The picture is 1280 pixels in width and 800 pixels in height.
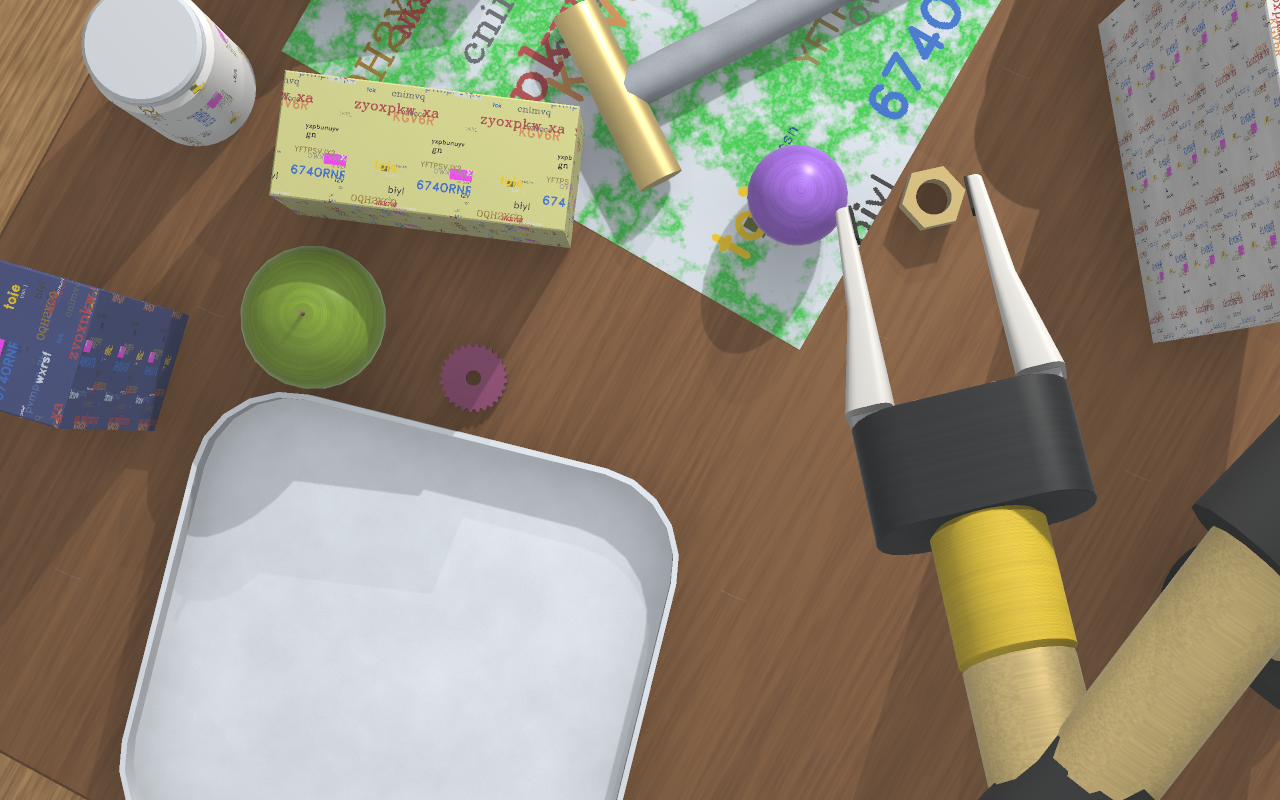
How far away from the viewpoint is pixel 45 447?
1.227 m

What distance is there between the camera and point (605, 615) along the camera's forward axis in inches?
48.09

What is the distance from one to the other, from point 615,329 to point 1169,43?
34.8 centimetres

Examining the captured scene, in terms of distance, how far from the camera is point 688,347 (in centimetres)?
122.8

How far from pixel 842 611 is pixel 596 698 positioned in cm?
15.0

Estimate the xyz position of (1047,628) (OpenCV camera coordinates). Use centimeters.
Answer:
(16.8, 9.4, 87.6)

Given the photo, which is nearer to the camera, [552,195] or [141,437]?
[552,195]

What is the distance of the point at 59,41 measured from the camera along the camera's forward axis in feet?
7.090

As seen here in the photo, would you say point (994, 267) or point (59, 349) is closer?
point (994, 267)

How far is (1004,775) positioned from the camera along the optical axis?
864 mm

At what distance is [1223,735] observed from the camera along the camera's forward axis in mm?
1223

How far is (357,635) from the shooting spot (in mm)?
1221

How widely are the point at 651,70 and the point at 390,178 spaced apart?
172mm

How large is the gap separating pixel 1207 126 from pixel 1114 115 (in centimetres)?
18.3

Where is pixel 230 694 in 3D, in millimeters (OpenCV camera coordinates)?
(-235, 169, 1221)

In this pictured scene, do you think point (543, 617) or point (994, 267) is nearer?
point (994, 267)

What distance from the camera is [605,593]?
122.2 cm
